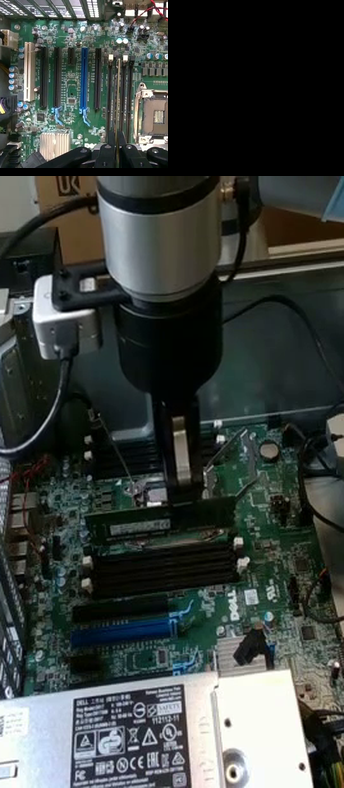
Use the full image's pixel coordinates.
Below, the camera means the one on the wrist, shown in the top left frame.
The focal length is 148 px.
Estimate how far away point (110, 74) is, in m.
0.223
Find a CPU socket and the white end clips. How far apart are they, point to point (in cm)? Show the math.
CPU socket: at (159, 115), depth ≈ 22.8 cm
White end clips: at (111, 57), depth ≈ 20.8 cm
Difference in the image plane ≈ 11.4 cm
Depth difference = 22.8 − 20.8 = 2.0 cm
Distance = √(difference in the image plane² + depth difference²) = √(11.4² + 2.0²) = 11.6 cm
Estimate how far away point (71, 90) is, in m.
0.228
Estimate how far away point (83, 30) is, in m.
0.225
